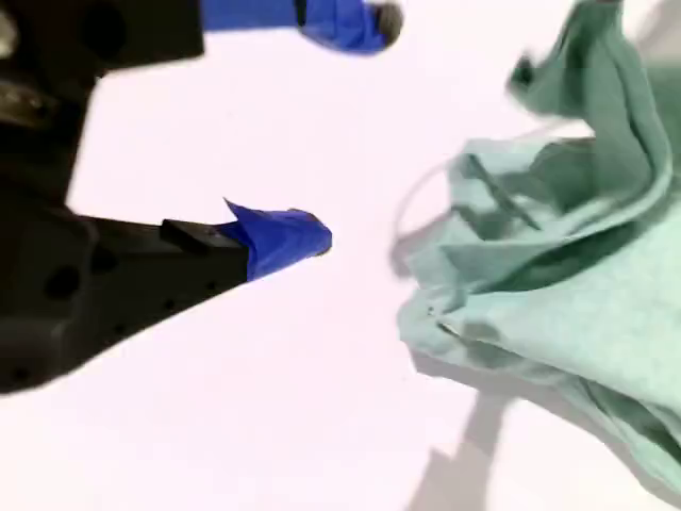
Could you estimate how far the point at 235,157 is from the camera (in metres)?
0.324

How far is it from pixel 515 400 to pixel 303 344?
108 mm

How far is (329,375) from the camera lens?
21.7 centimetres

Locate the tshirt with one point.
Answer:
[564, 309]

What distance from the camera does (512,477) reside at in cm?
15.8

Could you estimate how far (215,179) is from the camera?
33.0cm

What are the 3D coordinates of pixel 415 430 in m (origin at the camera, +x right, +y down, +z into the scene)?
(0.020, 0.080, 0.182)

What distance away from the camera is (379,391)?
198 millimetres

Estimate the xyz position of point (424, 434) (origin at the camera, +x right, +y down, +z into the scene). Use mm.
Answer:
(23, 81, 180)

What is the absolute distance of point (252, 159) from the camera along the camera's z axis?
1.025 feet

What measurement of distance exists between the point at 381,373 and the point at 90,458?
225 mm

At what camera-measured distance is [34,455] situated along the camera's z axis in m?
0.331

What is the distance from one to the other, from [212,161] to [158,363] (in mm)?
158

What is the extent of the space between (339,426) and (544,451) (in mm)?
86

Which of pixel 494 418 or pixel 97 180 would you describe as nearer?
pixel 494 418

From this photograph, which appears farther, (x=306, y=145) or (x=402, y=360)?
(x=306, y=145)

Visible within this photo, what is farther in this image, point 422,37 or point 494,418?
point 422,37

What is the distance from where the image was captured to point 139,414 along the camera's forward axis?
28.6cm
